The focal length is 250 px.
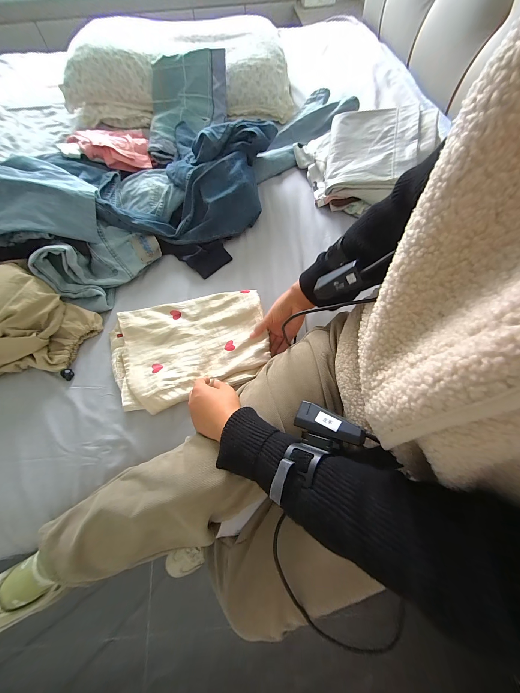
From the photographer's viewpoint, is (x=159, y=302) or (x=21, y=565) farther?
(x=159, y=302)

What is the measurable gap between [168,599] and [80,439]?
703 millimetres

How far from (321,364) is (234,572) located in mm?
352

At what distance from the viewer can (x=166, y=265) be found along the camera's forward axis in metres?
0.631

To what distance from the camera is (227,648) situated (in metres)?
0.644

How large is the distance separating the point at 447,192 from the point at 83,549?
554mm

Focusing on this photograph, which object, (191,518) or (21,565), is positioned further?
(21,565)

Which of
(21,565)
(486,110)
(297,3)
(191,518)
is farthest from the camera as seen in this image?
(297,3)

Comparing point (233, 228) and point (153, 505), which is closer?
point (153, 505)

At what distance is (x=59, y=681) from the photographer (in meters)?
0.697

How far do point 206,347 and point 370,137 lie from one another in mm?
699

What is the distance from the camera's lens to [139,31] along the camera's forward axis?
2.963 feet

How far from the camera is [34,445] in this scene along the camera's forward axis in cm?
42.2

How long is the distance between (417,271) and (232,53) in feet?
3.757

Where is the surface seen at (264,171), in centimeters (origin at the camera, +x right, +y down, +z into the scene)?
(0.7, -51.9, 78.2)

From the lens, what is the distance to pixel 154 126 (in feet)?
2.690

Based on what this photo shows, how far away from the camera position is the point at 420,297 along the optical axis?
176 mm

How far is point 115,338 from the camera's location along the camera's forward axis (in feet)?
1.707

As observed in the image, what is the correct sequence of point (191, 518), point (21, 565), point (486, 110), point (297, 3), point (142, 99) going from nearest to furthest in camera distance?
point (486, 110)
point (191, 518)
point (21, 565)
point (142, 99)
point (297, 3)

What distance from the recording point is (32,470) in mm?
407

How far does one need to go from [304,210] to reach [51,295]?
25.71 inches

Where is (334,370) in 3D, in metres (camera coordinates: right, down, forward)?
(0.109, 0.040, 0.372)

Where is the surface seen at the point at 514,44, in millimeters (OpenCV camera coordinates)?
(118, -139, 129)
